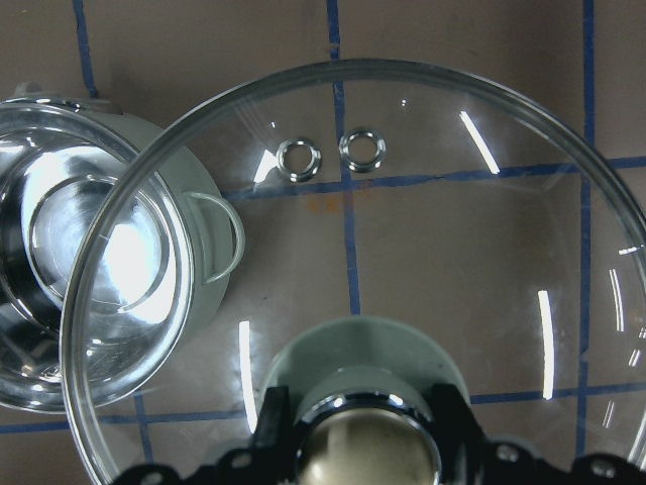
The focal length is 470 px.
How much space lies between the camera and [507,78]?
44.8cm

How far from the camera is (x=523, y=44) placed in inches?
17.42

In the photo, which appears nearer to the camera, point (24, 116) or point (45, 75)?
point (24, 116)

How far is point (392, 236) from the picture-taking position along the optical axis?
477 millimetres

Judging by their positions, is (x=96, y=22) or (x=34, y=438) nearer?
(x=96, y=22)

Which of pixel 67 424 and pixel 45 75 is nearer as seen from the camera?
pixel 45 75

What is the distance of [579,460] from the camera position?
97 millimetres

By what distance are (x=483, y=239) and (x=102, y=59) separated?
416 millimetres

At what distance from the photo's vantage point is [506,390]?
0.501 m

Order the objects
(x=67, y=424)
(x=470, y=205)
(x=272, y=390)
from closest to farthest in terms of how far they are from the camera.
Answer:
1. (x=272, y=390)
2. (x=470, y=205)
3. (x=67, y=424)

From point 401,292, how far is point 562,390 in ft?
0.671

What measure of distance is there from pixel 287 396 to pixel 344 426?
23 millimetres

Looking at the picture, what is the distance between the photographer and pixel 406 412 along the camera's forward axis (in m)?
0.123

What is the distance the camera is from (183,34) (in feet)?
1.475

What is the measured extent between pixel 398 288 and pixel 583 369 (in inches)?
8.49

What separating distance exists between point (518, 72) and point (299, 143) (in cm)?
22.0

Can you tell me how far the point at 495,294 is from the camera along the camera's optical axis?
0.484 m

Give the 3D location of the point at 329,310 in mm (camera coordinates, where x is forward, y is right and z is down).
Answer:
(493, 5, 72)

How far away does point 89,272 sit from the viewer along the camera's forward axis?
0.640 feet

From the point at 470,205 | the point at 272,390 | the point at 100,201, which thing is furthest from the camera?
the point at 470,205

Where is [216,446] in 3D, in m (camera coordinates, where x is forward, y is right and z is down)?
(0.522, -0.121, 0.226)

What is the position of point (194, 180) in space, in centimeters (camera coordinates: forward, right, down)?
(38.7, -10.8, -5.1)

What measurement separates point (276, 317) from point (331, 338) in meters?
0.352
